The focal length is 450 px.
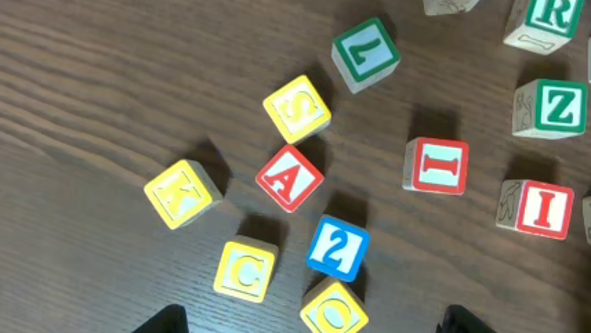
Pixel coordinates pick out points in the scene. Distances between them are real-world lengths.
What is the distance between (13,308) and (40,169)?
0.300 ft

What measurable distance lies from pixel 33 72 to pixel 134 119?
7.4 centimetres

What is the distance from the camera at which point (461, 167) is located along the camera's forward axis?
0.25 m

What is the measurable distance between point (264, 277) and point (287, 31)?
154 millimetres

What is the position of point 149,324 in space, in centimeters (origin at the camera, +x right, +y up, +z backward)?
(-2.7, -3.0, -8.4)

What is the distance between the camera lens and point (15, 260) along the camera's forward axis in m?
0.29

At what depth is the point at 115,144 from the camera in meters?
0.29

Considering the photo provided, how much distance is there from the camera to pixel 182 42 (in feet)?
0.96

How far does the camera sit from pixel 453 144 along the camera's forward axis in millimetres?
253

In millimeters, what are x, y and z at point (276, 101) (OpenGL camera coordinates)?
(-10, 37, -258)

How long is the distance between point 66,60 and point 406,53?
0.22 metres

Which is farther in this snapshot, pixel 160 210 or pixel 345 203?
pixel 345 203

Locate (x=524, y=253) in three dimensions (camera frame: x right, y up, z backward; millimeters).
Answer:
(145, -55, -278)

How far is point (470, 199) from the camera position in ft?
0.92

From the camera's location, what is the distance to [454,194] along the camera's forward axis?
28.0cm

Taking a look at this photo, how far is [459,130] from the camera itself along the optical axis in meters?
0.28

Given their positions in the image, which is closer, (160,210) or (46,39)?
(160,210)

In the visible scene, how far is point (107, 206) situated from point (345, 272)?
158mm

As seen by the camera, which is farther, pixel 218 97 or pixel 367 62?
pixel 218 97

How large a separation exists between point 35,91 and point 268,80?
5.99 inches

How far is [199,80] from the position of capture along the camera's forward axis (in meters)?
0.29
